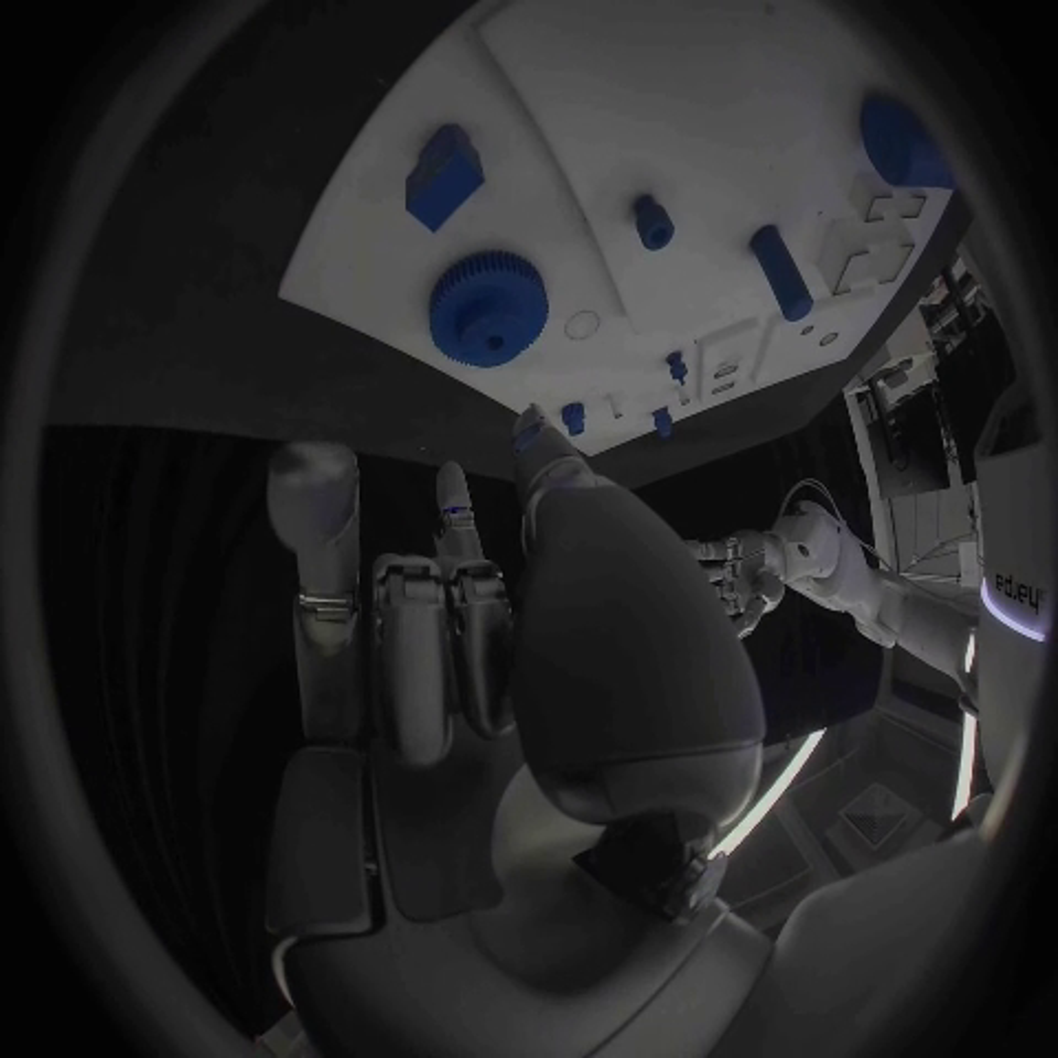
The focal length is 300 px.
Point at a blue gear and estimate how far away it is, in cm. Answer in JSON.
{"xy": [486, 309], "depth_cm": 11.5}
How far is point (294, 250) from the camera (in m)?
0.076
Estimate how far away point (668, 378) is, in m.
0.241
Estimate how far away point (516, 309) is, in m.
0.120
